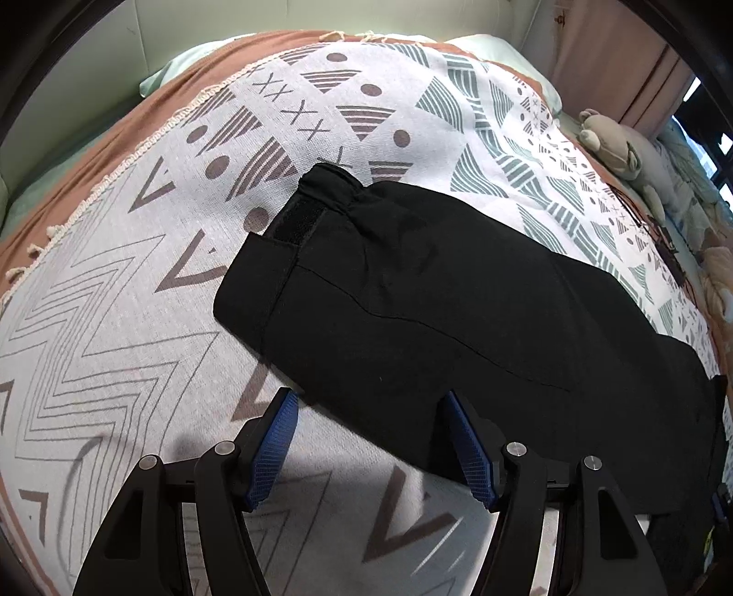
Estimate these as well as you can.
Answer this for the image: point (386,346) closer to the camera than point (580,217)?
yes
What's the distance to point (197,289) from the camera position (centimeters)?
12.1 cm
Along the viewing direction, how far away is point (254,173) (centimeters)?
13.4 cm
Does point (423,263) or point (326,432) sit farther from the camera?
point (423,263)
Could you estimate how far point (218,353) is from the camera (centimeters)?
11.1 cm
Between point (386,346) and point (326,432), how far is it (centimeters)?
4.3 cm
